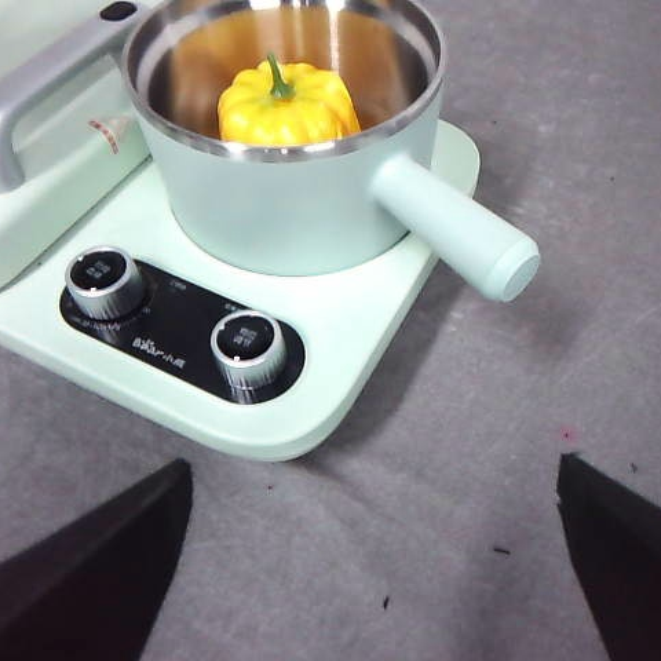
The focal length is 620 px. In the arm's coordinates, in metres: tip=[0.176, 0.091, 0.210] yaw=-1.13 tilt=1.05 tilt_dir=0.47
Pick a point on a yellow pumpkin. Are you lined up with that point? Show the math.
Yellow pumpkin: pixel (287, 105)
Where the gripper would land if it went straight down: below the picture
Gap right in the picture ≈ -0.051 m
Gap up in the picture ≈ 0.250 m
Picture right, in the arm's axes = (cos(yaw), sin(yaw)) = (cos(-1.13), sin(-1.13)) = (0.427, -0.904)
Picture up, in the arm's axes = (-sin(yaw), cos(yaw)) = (0.904, 0.427)
Move = gap right · picture right + gap up · picture up = -0.051 · (0.427, -0.904) + 0.250 · (0.904, 0.427) = (0.204, 0.153) m
Goal = tip + move = (0.176, 0.091) + (0.204, 0.153) = (0.380, 0.244) m
Length of the move = √(0.204² + 0.153²) = 0.255 m
Lined up (within 0.02 m)? 0.255 ≥ 0.02, so no
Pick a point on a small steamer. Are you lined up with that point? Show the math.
Small steamer: pixel (295, 193)
Where the gripper would land if it went straight down: below the picture
Gap right in the picture ≈ -0.039 m
Gap up in the picture ≈ 0.170 m
Picture right, in the arm's axes = (cos(yaw), sin(yaw)) = (cos(-1.13), sin(-1.13)) = (0.427, -0.904)
Picture up, in the arm's axes = (-sin(yaw), cos(yaw)) = (0.904, 0.427)
Move = gap right · picture right + gap up · picture up = -0.039 · (0.427, -0.904) + 0.170 · (0.904, 0.427) = (0.137, 0.108) m
Goal = tip + move = (0.176, 0.091) + (0.137, 0.108) = (0.313, 0.199) m
Length of the move = √(0.137² + 0.108²) = 0.174 m
Lined up (within 0.02 m)? 0.174 ≥ 0.02, so no
